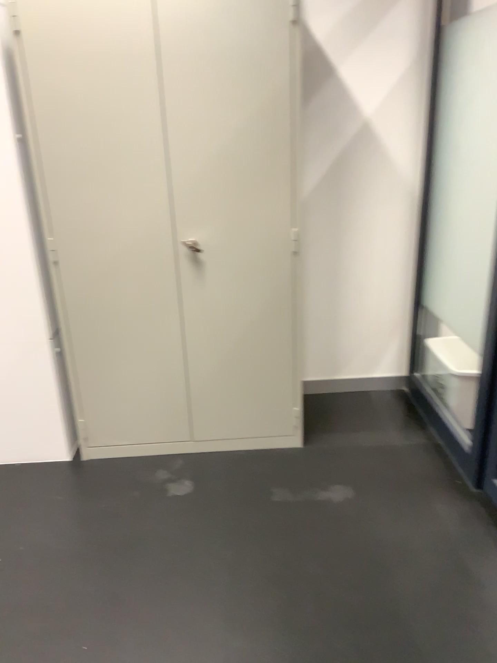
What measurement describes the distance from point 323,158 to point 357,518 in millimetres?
1594

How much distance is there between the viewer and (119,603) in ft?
5.58

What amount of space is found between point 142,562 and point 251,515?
43 cm

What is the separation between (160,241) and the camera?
7.05 ft

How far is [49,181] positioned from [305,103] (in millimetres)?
1190

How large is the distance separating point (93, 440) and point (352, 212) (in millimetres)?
1621

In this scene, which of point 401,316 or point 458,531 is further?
point 401,316

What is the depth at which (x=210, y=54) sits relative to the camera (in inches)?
75.4

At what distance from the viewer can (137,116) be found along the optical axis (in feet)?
6.49

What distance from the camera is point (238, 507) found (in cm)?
211

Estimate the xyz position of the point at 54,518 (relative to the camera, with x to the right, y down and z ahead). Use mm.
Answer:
(-731, 733, 2074)

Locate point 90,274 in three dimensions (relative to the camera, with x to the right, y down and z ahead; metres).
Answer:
(-0.62, -0.20, 2.18)

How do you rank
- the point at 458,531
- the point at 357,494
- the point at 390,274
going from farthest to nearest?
the point at 390,274 > the point at 357,494 > the point at 458,531

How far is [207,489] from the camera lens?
2.22 meters

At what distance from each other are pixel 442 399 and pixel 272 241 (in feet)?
3.60

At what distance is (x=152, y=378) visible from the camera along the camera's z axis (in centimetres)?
236

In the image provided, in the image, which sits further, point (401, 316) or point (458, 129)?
point (401, 316)

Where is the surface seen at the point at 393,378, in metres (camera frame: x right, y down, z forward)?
(0.80, 0.29, 2.99)

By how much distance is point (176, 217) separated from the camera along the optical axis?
2.12m

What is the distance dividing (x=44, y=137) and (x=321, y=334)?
63.8 inches

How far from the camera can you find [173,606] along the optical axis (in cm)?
169

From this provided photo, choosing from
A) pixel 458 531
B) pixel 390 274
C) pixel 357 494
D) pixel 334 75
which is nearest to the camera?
pixel 458 531

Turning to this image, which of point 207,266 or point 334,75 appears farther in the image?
point 334,75
